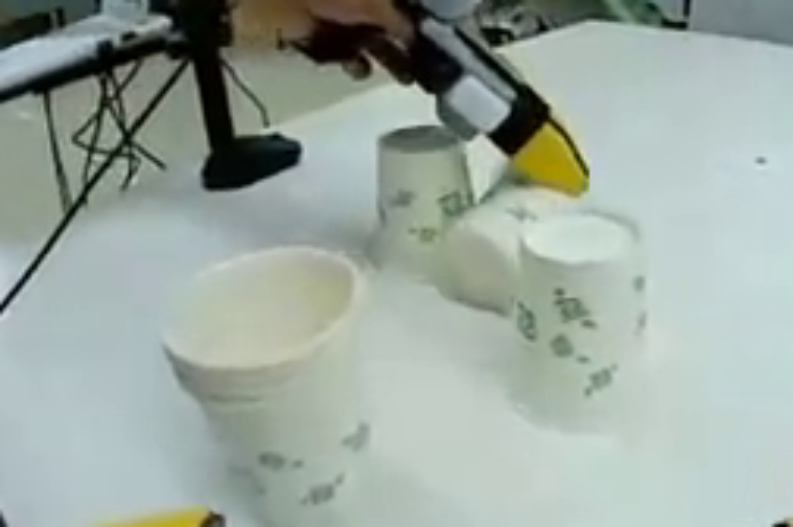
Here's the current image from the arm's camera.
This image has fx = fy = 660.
The estimated depth of the paper cup seen at (584, 287) from the camera is 26.5 cm.
The real width of the paper cup seen at (584, 287) is roughly 5.6 cm.
Taking its longest dimension, the paper cup seen at (584, 287) measures about 9.9 cm.
